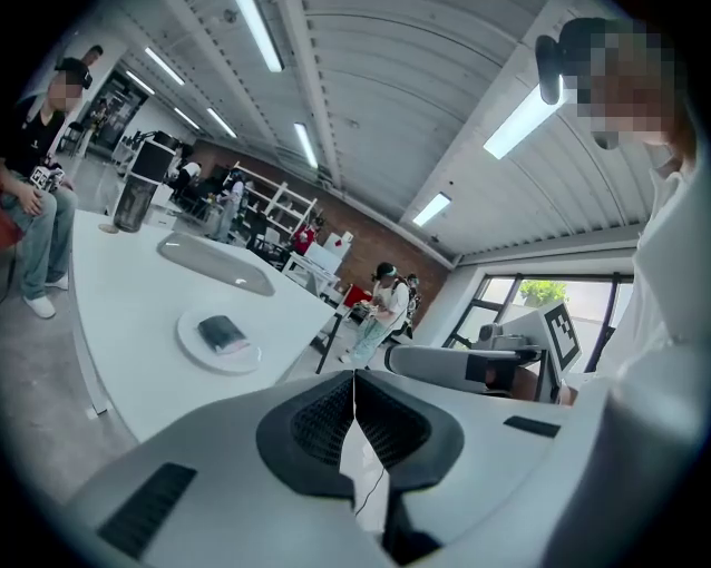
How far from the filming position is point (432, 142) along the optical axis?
1672mm

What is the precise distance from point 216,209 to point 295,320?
4.987 meters

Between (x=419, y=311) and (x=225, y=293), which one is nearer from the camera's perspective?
(x=225, y=293)

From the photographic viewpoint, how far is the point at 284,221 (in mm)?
4022

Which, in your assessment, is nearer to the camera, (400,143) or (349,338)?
(400,143)

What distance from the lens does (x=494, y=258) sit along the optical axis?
2.702 meters

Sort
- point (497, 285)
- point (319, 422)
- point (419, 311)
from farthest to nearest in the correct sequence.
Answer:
point (419, 311)
point (497, 285)
point (319, 422)

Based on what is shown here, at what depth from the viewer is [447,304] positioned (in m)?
3.557

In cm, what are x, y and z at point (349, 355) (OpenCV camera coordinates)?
(-7.4, 88.2, 197.2)

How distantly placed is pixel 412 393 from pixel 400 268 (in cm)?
438.6

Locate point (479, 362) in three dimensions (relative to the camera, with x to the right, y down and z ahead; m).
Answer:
(0.093, 0.059, 0.104)

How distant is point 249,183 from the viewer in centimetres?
384.3

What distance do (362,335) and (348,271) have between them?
8.363 feet

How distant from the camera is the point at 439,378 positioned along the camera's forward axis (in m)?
0.111

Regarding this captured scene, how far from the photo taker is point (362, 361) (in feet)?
6.422

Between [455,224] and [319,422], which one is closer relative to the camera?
[319,422]

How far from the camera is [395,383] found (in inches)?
3.27

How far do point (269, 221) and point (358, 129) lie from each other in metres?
2.887

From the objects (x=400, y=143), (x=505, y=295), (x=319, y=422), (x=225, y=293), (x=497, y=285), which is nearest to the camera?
(x=319, y=422)

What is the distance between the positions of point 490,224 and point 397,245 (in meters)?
2.287

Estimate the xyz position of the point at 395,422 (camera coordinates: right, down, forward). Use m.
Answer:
(0.020, 0.068, 0.068)

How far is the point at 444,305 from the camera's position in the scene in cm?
367.5

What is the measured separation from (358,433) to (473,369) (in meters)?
1.511
